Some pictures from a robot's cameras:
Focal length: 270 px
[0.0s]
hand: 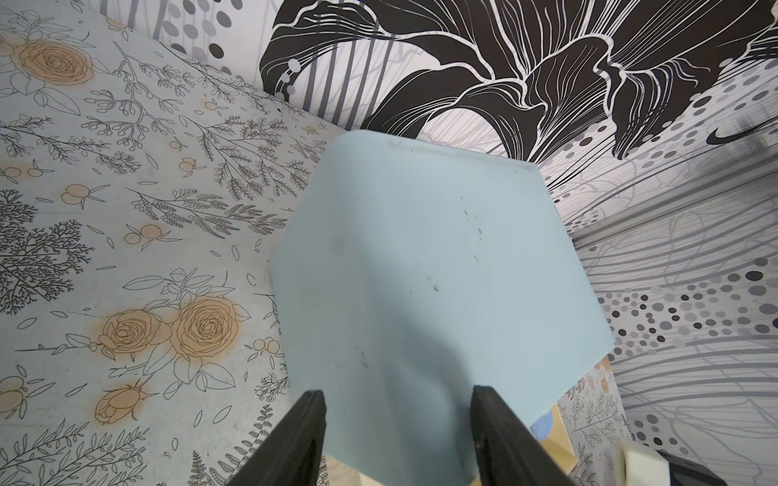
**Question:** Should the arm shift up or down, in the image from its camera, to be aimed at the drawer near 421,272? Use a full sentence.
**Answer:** To face the drawer near 421,272 head-on, the arm should shift in its camera frame up.

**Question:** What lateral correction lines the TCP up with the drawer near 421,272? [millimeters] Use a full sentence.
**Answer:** I need to move sideways to line up with the drawer near 421,272, and the move is 10 mm right.

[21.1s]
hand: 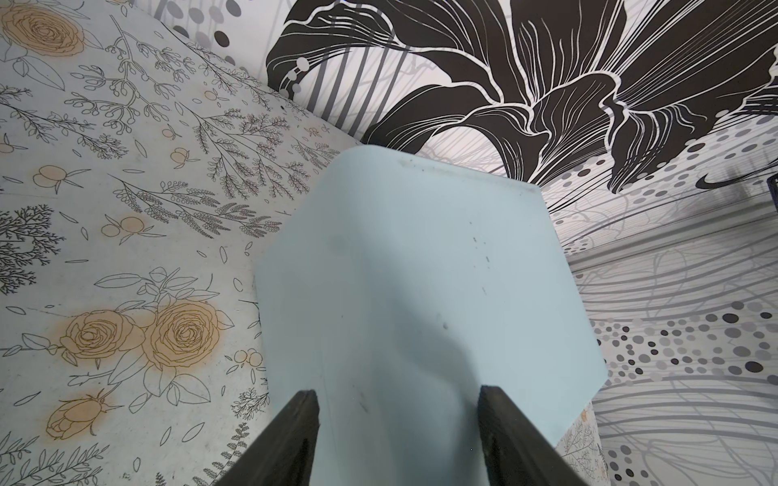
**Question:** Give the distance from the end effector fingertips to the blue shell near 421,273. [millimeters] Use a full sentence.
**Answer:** From the fingertips, the distance to the blue shell near 421,273 comes to 42 mm.

